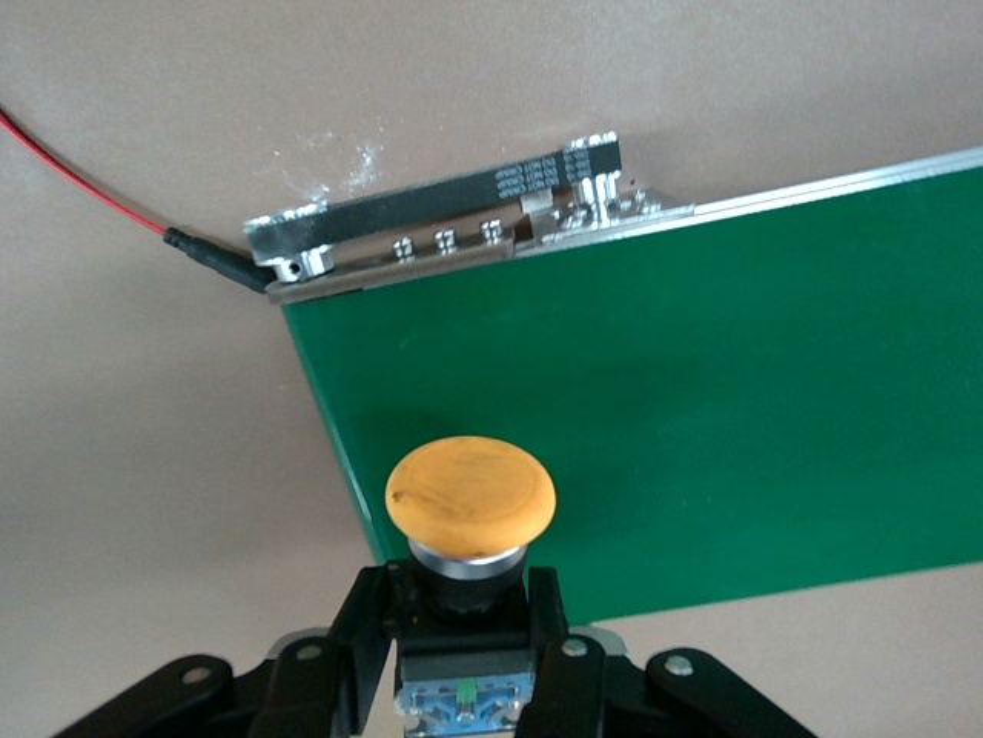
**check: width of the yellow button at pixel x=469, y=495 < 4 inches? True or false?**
true

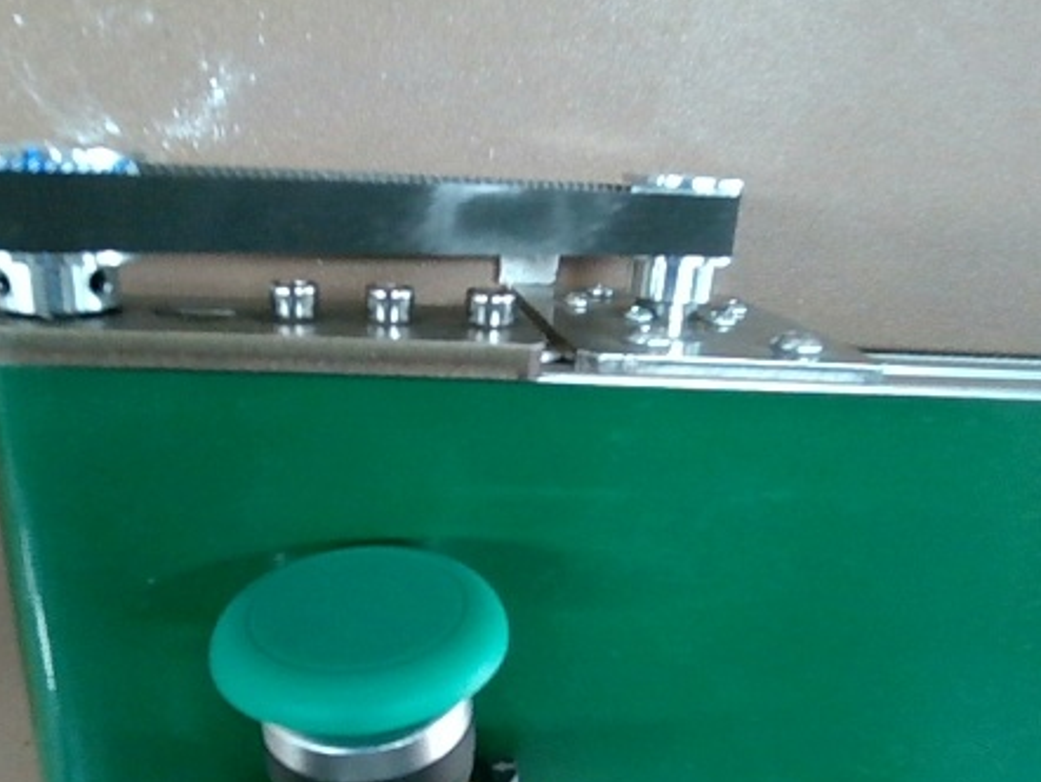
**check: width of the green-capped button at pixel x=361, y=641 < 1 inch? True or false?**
false

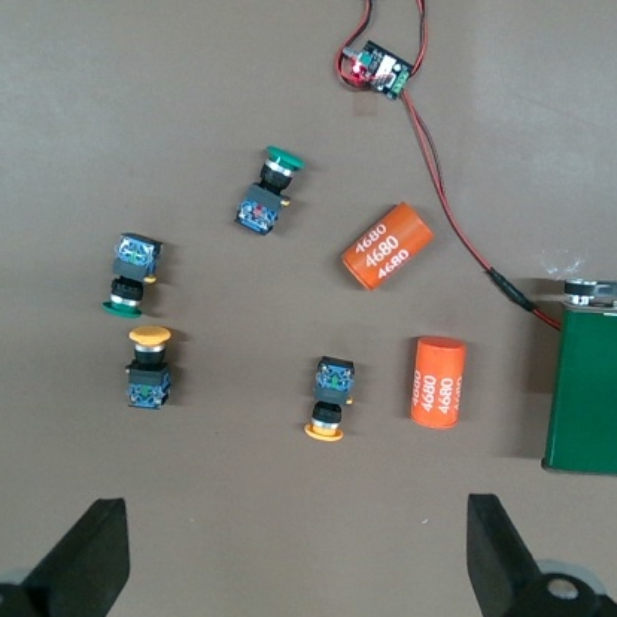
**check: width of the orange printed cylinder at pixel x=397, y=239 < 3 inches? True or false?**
true

